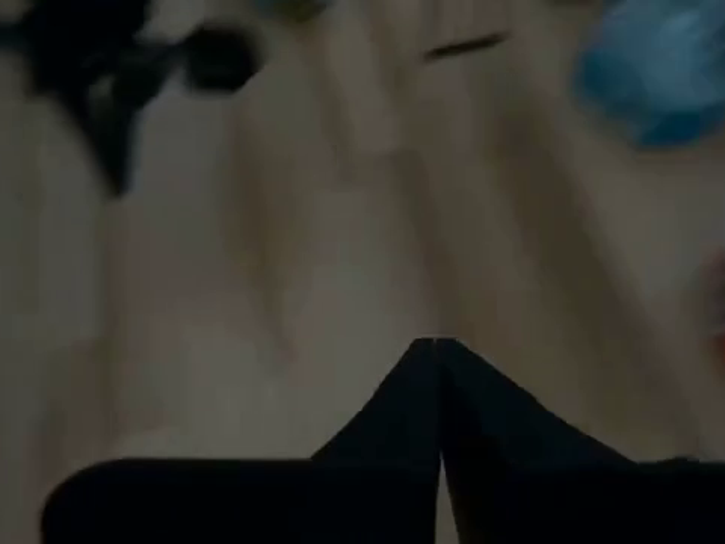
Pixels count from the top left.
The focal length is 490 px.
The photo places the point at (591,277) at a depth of 15.2 inches.
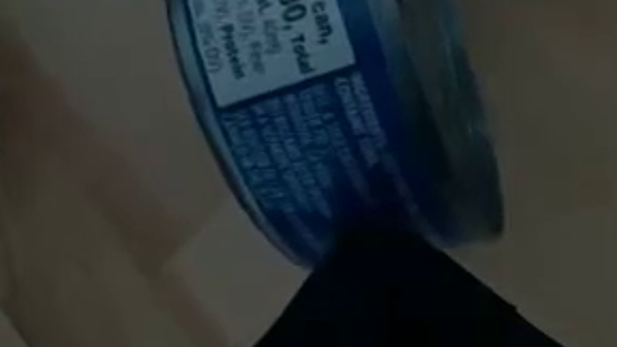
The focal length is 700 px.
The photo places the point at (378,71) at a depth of 3.7 inches.
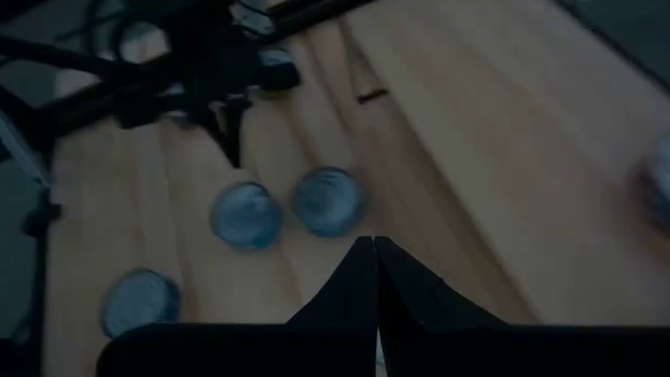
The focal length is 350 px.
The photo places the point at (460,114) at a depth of 12.5 inches.
